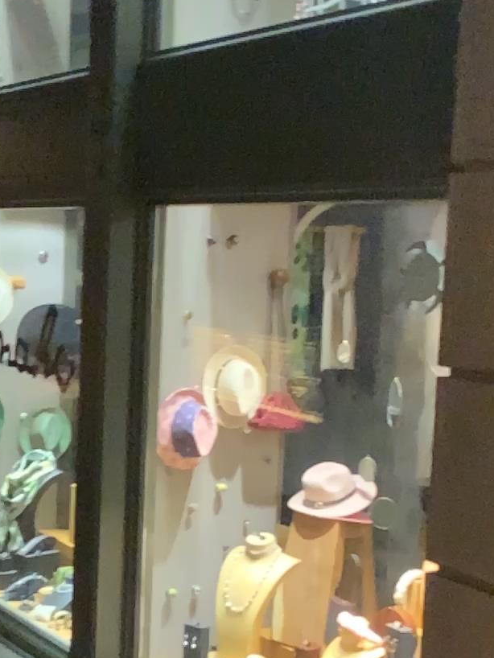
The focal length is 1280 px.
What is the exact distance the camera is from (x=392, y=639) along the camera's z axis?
443 cm

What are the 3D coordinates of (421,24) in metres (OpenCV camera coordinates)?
(0.45, -0.78, 3.38)

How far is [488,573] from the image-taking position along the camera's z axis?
291 centimetres

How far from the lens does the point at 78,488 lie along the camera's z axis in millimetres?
4594

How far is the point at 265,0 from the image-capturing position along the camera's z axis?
15.9 feet

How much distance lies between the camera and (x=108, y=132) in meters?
4.46

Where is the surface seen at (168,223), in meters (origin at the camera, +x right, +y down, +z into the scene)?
(-0.29, -0.38, 4.67)

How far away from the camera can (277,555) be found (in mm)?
4713

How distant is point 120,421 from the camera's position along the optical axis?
460 centimetres

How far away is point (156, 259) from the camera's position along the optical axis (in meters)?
4.65

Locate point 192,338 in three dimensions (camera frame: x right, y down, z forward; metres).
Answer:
(-0.20, 0.03, 4.79)

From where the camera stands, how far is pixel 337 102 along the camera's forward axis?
11.9 feet
